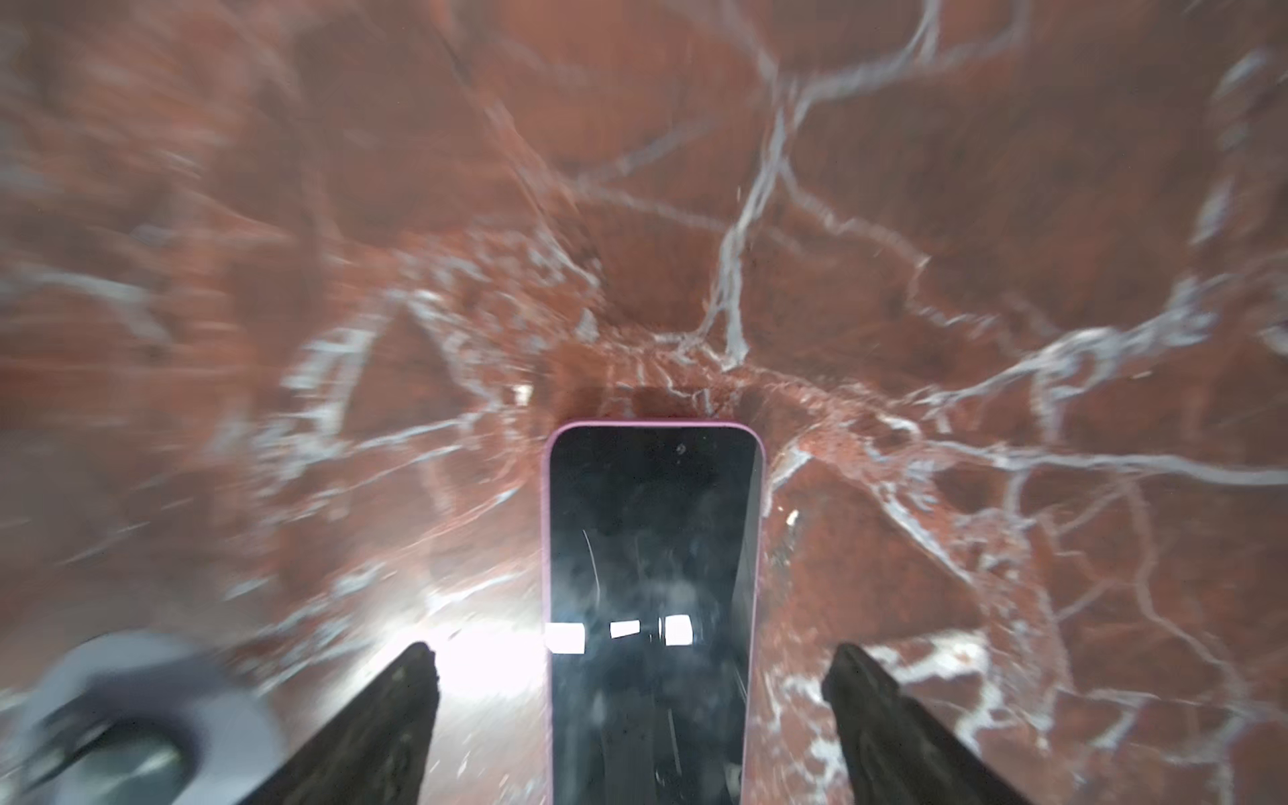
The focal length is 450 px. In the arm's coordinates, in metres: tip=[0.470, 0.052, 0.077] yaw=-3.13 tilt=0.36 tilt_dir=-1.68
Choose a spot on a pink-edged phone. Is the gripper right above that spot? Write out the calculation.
Pink-edged phone: at (651, 600)
Where the gripper would land: (614, 548)
Offset right in the image ≈ 0.013 m
Offset up in the image ≈ -0.018 m
Image right, in the arm's axes = (cos(yaw), sin(yaw)) = (cos(-3.13), sin(-3.13)) = (-1.000, -0.012)
Image up, in the arm's axes = (-sin(yaw), cos(yaw)) = (0.012, -1.000)
Move = offset right · image right + offset up · image up = 0.013 · (-1.000, -0.012) + (-0.018) · (0.012, -1.000) = (-0.013, 0.018) m
New position = tip + move = (0.470, 0.052) + (-0.013, 0.018) = (0.457, 0.070) m
Distance to move = √((-0.013)² + 0.018²) = 0.022 m
Lined up (within 0.02 m)? 0.022 ≥ 0.02, so no
